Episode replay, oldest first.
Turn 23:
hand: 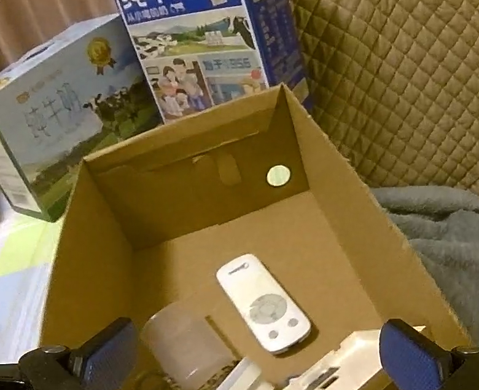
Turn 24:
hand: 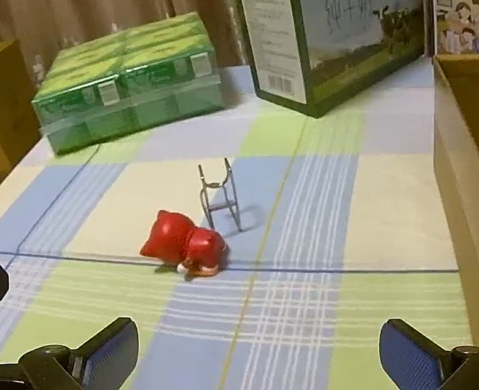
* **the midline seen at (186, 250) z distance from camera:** 399 mm
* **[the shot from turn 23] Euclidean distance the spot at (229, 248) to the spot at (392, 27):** 439 mm
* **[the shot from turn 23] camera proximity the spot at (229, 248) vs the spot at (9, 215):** The spot at (229, 248)
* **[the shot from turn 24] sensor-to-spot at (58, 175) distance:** 603 mm
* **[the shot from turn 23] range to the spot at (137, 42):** 639 mm
